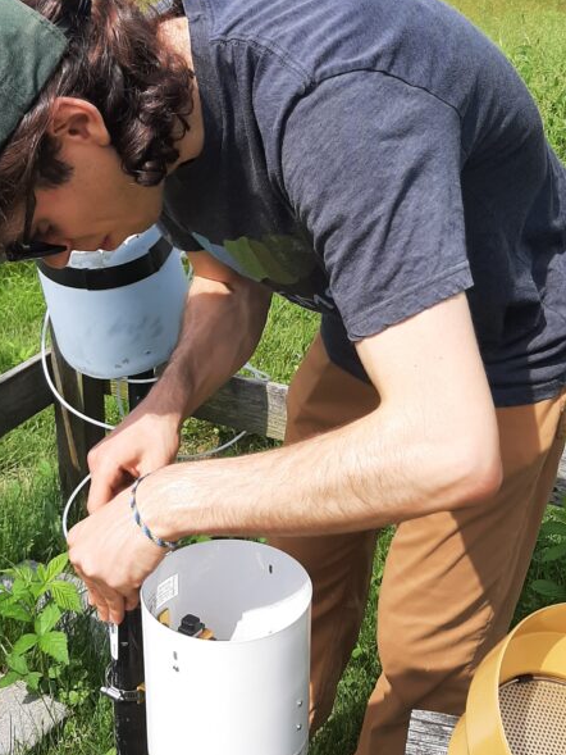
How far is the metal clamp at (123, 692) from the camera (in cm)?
150.6
